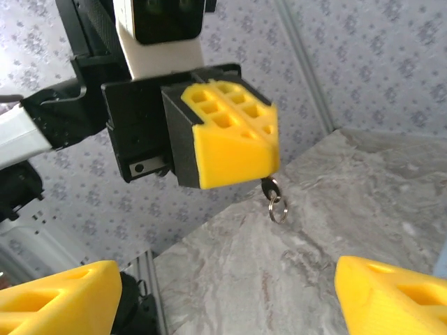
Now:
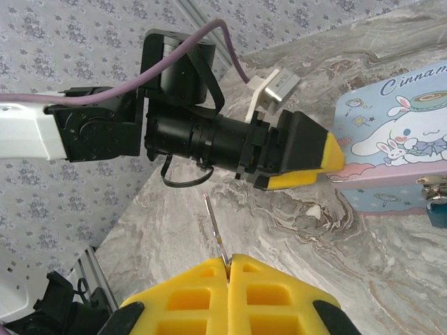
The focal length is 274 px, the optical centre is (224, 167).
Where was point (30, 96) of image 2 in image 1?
moved
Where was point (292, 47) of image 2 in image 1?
[401, 142]
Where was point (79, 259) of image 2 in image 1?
[137, 258]
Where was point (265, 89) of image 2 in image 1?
moved
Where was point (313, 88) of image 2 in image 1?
[415, 196]
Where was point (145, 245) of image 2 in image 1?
[204, 275]
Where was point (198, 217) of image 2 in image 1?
[263, 273]
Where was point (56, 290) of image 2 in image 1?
[127, 288]
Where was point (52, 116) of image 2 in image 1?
moved
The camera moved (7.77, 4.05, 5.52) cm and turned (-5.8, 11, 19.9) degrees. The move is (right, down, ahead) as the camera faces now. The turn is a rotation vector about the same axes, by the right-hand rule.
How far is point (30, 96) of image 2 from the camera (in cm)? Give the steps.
Same point in image 1: it moved, so can't triangulate
Depth ≈ 26.0 cm
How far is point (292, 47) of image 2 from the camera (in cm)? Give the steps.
Same point in image 1: (401, 142)
Lens distortion: small
Without the rotation = (401, 142) rotated by (5.8, -11, -19.9) degrees = (316, 71)
Disparity in x = 316 − 292 = 24 px
Pixels from centre = 316 − 224 = 92 px
Depth = (focal length × move right − pixels from centre × move ahead) ÷ disparity = (274 × 7.77 − 92 × 5.52) ÷ 24 = (2128.98 − 507.84) ÷ 24 = 1621.14 ÷ 24 = 67.5 cm
